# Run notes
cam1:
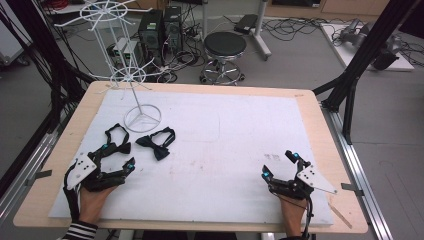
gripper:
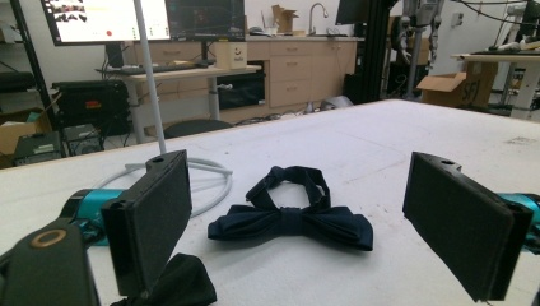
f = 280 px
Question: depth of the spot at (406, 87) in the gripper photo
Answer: 3.51 meters.

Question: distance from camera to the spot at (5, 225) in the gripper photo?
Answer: 0.23 meters.

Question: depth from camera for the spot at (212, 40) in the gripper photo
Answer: 1.86 meters.

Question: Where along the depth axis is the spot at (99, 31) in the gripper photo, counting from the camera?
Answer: 1.39 meters.

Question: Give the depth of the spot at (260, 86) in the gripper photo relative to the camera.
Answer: 2.91 meters.

